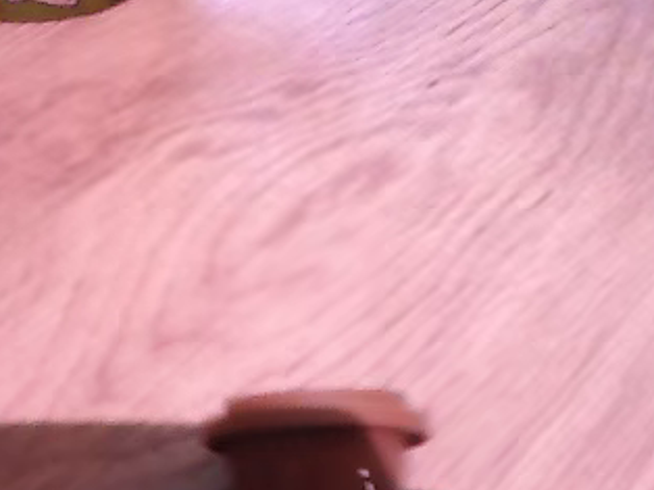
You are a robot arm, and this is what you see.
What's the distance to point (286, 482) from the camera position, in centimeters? Roughly 12.1 centimeters.
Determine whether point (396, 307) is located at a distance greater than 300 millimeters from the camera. Nope.
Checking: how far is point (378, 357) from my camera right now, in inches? Roughly 6.1 inches.
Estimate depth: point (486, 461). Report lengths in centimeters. Roughly 14.9 centimeters.
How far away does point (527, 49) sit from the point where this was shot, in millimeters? Roughly 202 millimeters.
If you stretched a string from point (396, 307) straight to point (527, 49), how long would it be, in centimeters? Roughly 7.1 centimeters.
